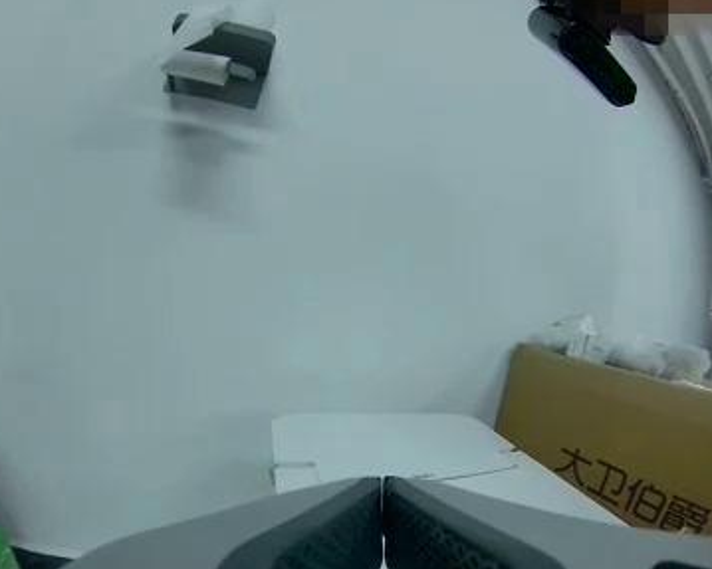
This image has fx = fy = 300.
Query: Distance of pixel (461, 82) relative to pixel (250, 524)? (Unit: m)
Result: 0.885 metres
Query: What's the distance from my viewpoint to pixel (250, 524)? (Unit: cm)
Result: 6.4 centimetres
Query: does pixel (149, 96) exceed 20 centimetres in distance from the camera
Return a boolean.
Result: True
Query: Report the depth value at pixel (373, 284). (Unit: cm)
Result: 60.7 centimetres
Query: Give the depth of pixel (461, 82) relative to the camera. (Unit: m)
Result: 0.671 metres
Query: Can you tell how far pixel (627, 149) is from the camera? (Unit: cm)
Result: 99.9 centimetres
